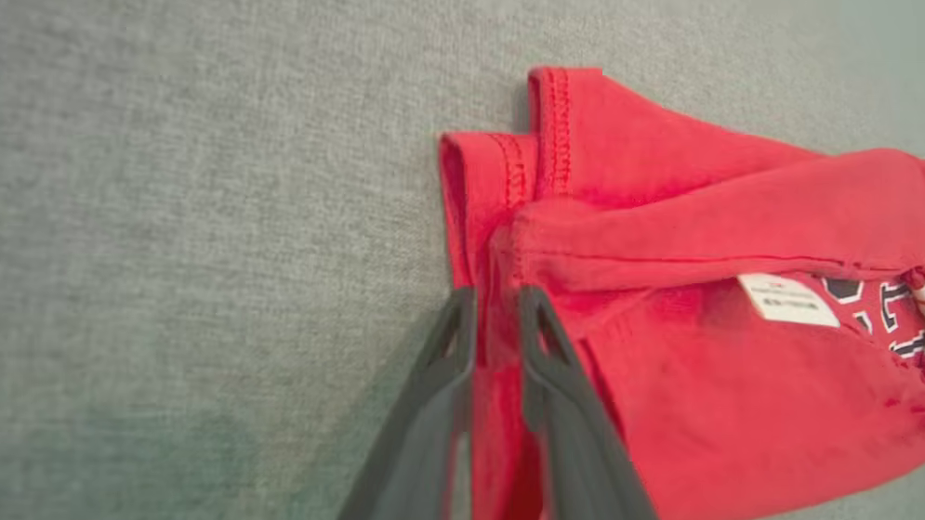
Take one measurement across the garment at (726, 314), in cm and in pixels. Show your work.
True size ≈ 14.5 cm
Edges: (679, 114), (773, 512)
Size in pixels = √((773 - 679)² + (512 - 114)²) = 409 px
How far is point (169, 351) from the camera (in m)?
0.085
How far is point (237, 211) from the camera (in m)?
0.094
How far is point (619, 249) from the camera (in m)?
0.129
